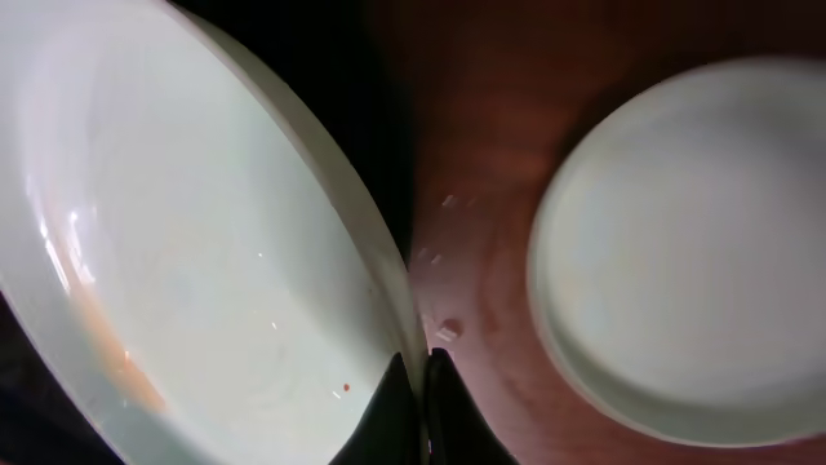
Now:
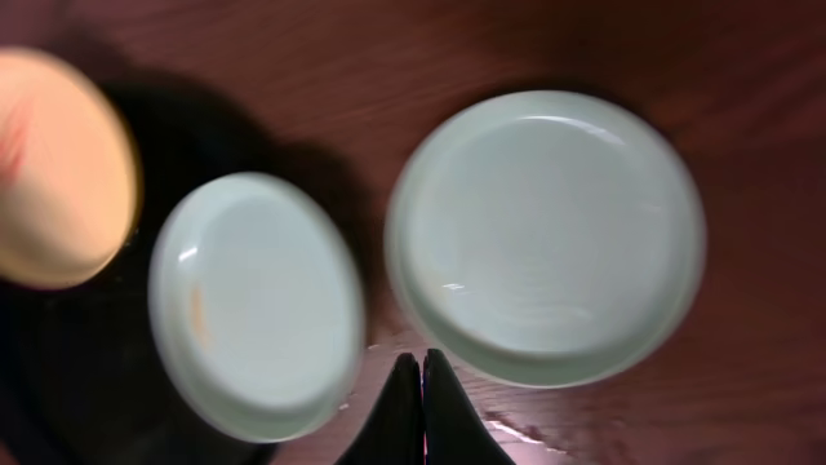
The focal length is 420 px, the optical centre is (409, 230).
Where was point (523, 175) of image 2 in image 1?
[723, 178]
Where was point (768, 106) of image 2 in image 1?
out of view
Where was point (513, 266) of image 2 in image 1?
[668, 287]
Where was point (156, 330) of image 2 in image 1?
hidden
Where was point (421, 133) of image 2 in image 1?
[605, 85]
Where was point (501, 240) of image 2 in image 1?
[665, 252]
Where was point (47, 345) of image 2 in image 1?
out of view
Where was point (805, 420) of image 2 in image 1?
out of view
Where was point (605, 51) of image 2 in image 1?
out of view
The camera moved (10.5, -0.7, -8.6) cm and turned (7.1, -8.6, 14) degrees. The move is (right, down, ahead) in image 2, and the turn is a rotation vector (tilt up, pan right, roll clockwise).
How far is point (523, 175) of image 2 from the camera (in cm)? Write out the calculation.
In image 1: (723, 178)
Lens distortion: small
Corrected for the turn = (723, 178) rotated by (-7.1, 8.6, -14) degrees = (806, 136)
Parallax in x = 806 - 523 = 283 px
Pixels from centre = 806 - 409 = 397 px
Depth = (focal length * move right - pixels from centre * move ahead) / parallax = (420 * 10.5 - 397 * (-8.6)) / 283 = (4410 - (-3414.2)) / 283 = 7824.2 / 283 = 27.6 cm
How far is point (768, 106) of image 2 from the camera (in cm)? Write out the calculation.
In image 1: out of view, so can't triangulate
Depth ≈ 24.2 cm
